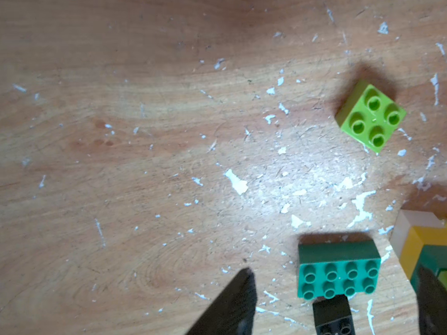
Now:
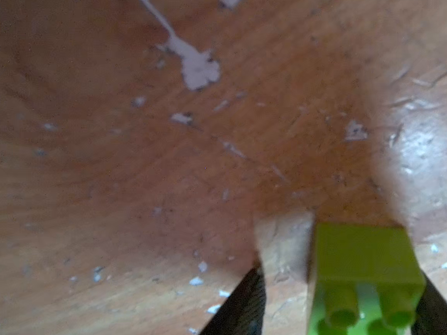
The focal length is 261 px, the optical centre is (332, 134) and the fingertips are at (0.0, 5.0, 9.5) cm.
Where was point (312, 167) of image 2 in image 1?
[358, 39]
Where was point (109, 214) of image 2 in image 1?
[252, 26]
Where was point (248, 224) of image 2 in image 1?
[317, 62]
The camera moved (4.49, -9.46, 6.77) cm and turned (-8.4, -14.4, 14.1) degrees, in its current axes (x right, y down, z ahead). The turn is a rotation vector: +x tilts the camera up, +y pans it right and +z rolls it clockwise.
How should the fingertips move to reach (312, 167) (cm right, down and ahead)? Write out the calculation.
In image 1: (358, 39)
Lens distortion: small
Without the rotation = (358, 39) rotated by (8.4, 14.4, -14.1) degrees = (398, -26)
Shift in y = -26 - 167 = -193 px
Pixels from centre = -26 - 134 = -160 px
Depth = (focal length × move down - pixels from centre × move ahead) / shift = (261 × (-9.46) - (-160) × 6.77) / (-193) = (-2469.06 - (-1083.2)) / (-193) = -1385.86 / (-193) = 7.2 cm
Right of the camera = (x - centre x) × depth / focal length = (312 - 332) × 7.2 / 261 = -0.6 cm
Down from the camera = (y - centre y) × depth / focal length = (167 - 134) × 7.2 / 261 = 0.9 cm
Offset = (right, down, depth) - fingertips = (-0.6, 0.9, 7.2) - (0.0, 5.0, 9.5) = (-0.6, -4.1, -2.3) cm
Is that point where the fingertips would close? no
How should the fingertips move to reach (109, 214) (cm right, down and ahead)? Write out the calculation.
In image 1: (252, 26)
Lens distortion: small, but non-square pixels can throw off triangulation
Estimated depth ≈ 8.0 cm
Right of the camera ≈ -6.9 cm
Down from the camera ≈ 2.3 cm
Offset = (right, down, depth) - fingertips = (-6.9, 2.3, 8.0) - (0.0, 5.0, 9.5) = (-6.9, -2.7, -1.5) cm
Is that point where the fingertips would close? no
